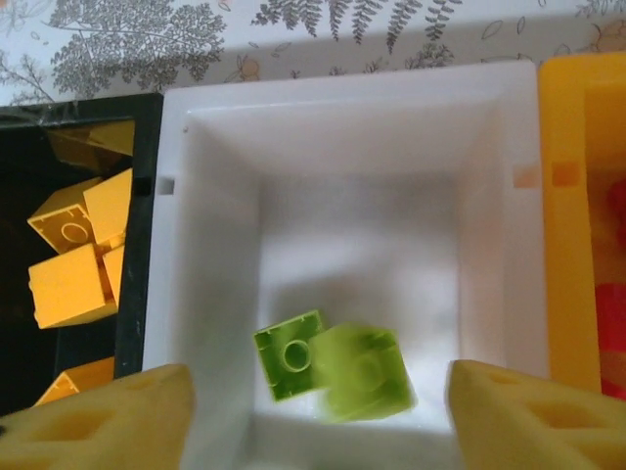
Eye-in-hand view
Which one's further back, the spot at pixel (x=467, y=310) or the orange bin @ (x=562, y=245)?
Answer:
The spot at pixel (x=467, y=310)
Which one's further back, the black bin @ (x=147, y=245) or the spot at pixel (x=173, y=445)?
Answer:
The black bin @ (x=147, y=245)
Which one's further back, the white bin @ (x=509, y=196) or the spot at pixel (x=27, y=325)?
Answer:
The spot at pixel (x=27, y=325)
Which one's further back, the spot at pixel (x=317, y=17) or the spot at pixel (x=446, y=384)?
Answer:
The spot at pixel (x=317, y=17)
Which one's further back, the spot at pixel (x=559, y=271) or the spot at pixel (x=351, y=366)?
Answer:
The spot at pixel (x=351, y=366)
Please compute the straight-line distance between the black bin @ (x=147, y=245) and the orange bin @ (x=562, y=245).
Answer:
About 126 millimeters
